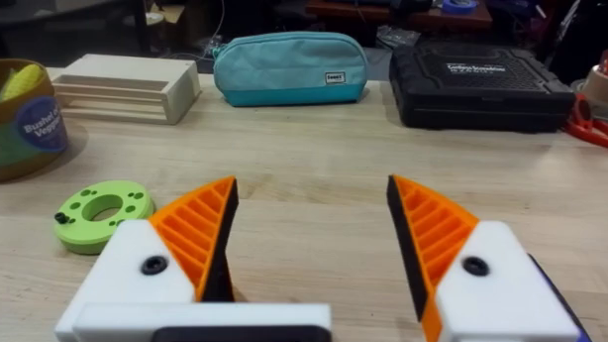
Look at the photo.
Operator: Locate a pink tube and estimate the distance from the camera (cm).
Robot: I can't see the pink tube here.
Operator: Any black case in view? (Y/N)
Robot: Y
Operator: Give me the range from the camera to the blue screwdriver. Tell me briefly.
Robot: I don't see any blue screwdriver in this image.
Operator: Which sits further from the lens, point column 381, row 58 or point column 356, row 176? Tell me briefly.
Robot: Point column 381, row 58, by depth.
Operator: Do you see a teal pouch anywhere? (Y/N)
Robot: Y
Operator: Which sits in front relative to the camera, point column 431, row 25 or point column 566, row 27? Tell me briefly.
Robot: Point column 431, row 25, it seems.
